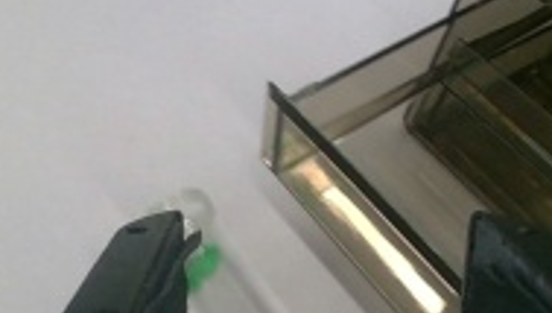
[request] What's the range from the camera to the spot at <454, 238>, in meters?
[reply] 0.207 m
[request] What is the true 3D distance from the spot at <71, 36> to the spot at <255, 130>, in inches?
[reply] 3.1 in
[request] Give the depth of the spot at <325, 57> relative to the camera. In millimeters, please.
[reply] 256 mm
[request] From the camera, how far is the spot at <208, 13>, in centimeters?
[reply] 26.3 cm
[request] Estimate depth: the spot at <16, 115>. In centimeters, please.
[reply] 21.4 cm
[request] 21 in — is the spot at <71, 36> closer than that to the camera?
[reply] Yes
